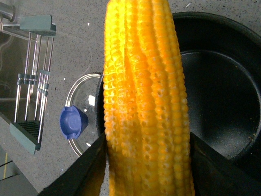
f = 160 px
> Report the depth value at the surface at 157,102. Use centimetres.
About 7.8 cm from the camera.
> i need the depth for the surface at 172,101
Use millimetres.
The surface at 172,101 sits about 80 mm away.
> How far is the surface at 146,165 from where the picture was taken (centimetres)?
7.5 cm, roughly.
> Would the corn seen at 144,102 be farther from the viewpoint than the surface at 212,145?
no
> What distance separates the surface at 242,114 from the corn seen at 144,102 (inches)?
It comes to 5.6 in.
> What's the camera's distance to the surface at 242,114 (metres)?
0.168 m from the camera.
